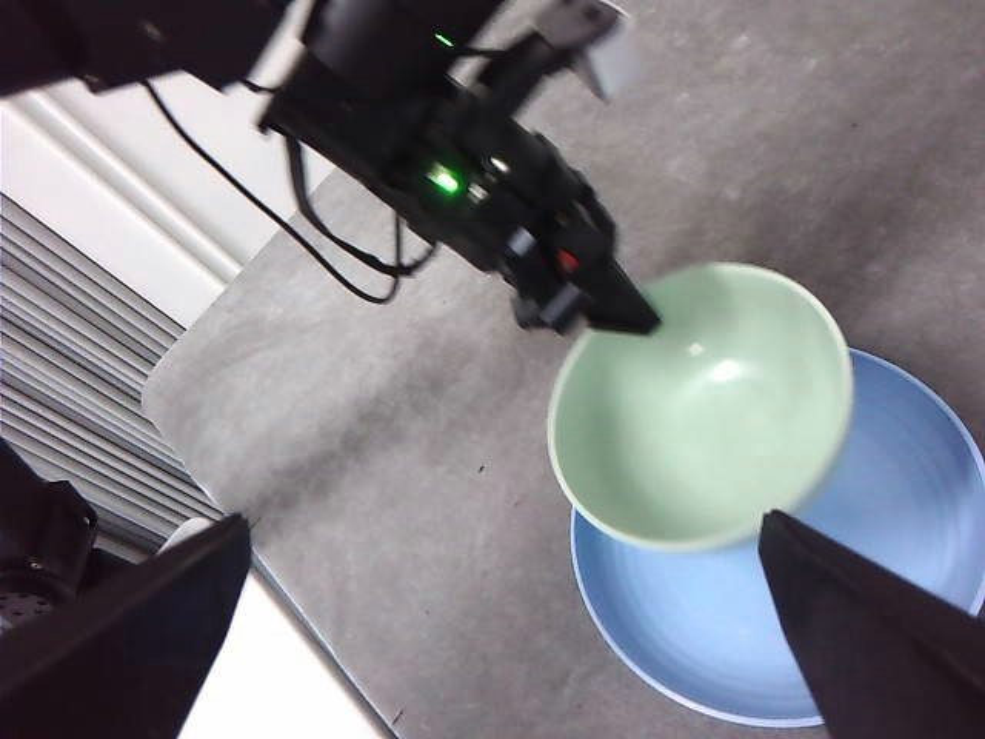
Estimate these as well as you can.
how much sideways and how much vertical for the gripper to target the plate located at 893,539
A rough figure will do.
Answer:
You'd go 0.18 m right and 0.12 m down.
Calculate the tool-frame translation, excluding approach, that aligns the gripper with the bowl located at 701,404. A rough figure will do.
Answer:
Shift 0.10 m right and 0.07 m down.
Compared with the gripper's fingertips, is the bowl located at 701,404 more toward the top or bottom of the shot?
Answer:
The bowl located at 701,404 is nearer the top of the shot than the gripper's fingertips.
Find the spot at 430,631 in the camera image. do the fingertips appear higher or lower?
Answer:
In the camera image, the fingertips appear higher than the spot at 430,631.
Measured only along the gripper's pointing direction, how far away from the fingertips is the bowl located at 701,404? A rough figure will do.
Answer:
Roughly 0.22 m ahead of the tips.
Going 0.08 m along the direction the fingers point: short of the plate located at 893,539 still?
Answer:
Yes
